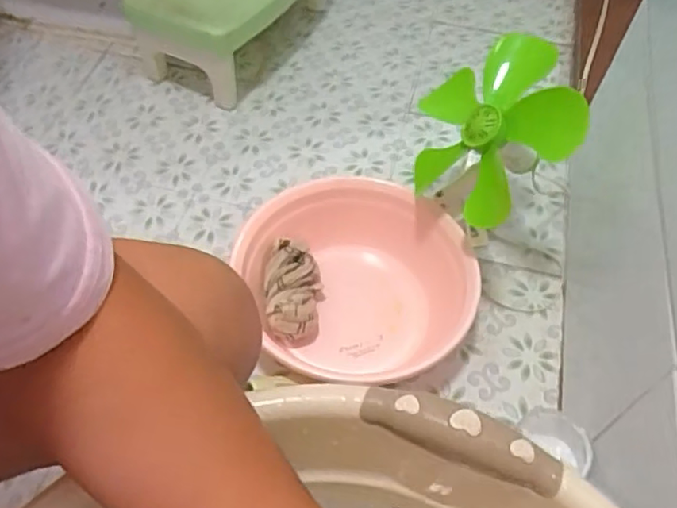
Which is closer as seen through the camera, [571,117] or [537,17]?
[571,117]

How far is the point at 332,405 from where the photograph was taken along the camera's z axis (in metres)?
0.370

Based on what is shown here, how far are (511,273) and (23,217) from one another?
82.0 cm

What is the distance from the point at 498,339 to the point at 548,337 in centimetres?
7.1

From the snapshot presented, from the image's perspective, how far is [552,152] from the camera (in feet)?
2.406

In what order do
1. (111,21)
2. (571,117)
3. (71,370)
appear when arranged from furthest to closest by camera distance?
1. (111,21)
2. (571,117)
3. (71,370)

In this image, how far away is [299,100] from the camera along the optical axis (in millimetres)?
1217

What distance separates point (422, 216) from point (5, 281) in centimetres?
72.6

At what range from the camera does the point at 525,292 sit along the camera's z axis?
92.9 centimetres

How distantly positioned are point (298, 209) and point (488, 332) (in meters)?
0.331

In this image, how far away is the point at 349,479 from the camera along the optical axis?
410 mm

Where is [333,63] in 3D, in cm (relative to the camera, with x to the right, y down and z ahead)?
(-0.9, -37.6, 124.0)

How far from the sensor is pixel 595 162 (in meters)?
1.076

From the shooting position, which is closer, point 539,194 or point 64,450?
point 64,450

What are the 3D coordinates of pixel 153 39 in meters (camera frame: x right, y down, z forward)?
(-0.350, -0.406, 1.186)

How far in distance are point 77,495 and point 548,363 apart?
0.679m

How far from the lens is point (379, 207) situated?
920 mm

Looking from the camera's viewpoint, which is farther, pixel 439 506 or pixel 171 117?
pixel 171 117

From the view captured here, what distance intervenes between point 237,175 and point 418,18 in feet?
1.953

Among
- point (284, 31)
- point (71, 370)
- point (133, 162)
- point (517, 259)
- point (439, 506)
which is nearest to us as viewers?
point (71, 370)

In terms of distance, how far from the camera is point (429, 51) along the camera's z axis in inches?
50.70

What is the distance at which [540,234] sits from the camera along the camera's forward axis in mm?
992

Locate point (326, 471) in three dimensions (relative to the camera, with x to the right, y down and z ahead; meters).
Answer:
(-0.008, 0.142, 0.407)
